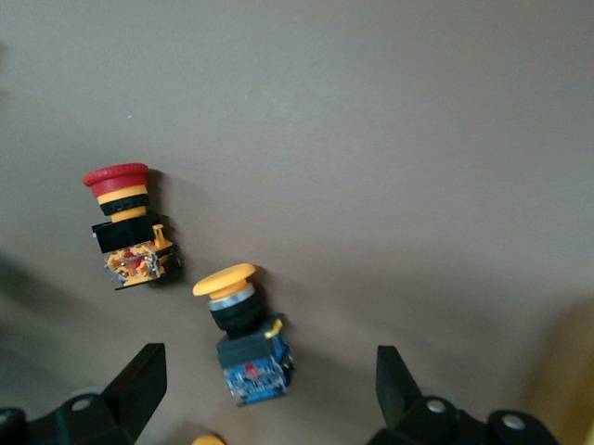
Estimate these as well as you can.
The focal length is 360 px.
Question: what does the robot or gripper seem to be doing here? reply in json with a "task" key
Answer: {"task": "reaching to pick up parts from a plain surface"}

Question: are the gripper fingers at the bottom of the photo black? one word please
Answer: yes

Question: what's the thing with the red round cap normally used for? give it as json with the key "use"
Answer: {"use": "pressing to stop or switch a machine"}

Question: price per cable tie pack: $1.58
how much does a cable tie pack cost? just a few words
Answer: $1.58 per pack

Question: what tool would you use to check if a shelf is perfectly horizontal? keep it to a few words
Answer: a spirit level

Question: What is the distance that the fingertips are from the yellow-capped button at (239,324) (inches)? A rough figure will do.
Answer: 2 inches

